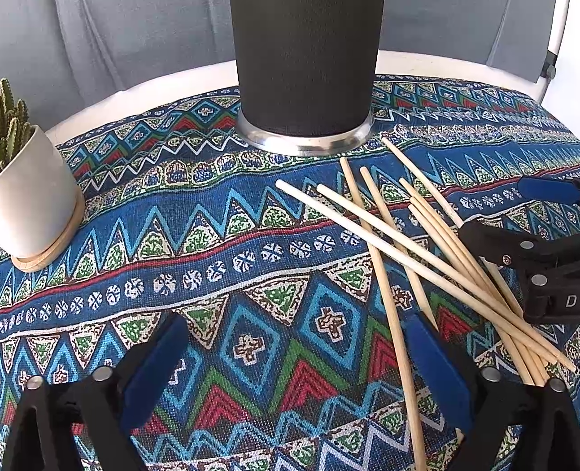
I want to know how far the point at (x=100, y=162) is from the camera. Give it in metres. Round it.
0.20

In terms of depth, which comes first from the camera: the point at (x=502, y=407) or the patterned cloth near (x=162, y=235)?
point at (x=502, y=407)

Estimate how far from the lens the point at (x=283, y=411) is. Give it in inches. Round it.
4

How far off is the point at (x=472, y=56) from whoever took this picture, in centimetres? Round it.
38

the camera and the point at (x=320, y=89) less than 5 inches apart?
No.

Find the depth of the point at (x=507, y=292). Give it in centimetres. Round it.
11

